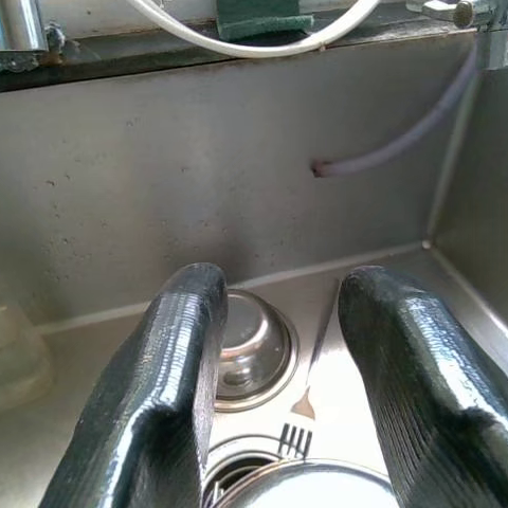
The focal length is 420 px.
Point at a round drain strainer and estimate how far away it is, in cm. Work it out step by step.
Pixel: (258, 357)
Edges: (251, 406), (266, 302)
Apparent span = √((266 - 251)² + (406 - 302)²) = 105 px
True span ≈ 9.3 cm
Distance = focal length × true span / apparent span = 420 × 9.3 / 105 = 37.2 cm
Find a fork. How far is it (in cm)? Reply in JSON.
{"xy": [298, 428], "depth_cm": 33.2}
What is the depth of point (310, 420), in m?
0.336
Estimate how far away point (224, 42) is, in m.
0.292
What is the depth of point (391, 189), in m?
0.412
